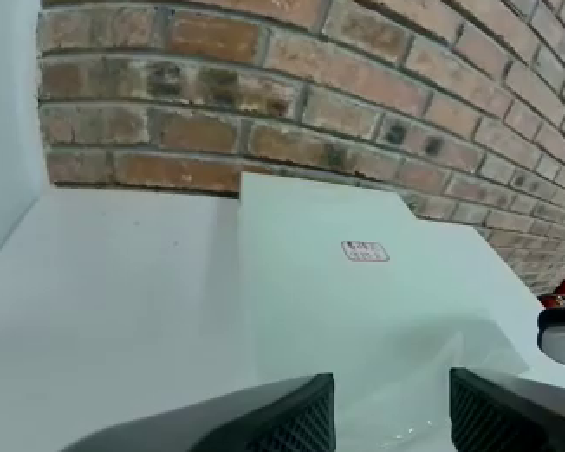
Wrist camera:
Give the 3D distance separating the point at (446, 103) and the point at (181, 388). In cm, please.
Approximately 48.3 cm.

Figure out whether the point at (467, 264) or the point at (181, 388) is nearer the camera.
The point at (181, 388).

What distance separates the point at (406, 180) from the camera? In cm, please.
Approximately 42.0 cm.

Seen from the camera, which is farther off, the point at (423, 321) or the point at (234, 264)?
The point at (234, 264).

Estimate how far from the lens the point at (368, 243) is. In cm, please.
Approximately 26.7 cm.

